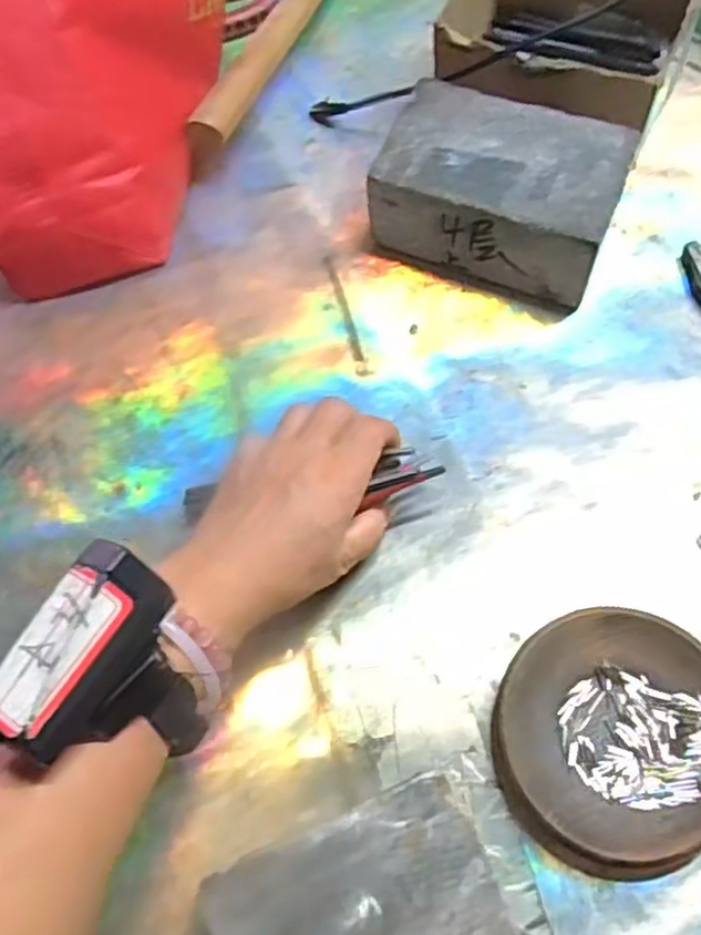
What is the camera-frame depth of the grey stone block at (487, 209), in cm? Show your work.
Opposite edges: (378, 153), (610, 223)
Actual size across the line of sight ≈ 15.6 cm
Size in pixels = √((610 − 378)² + (223 − 153)²) = 242 px
Focal length ≈ 770 px
Distance = focal length × actual size ÷ size in pixels = 770 × 15.6 ÷ 242 = 49.6 cm
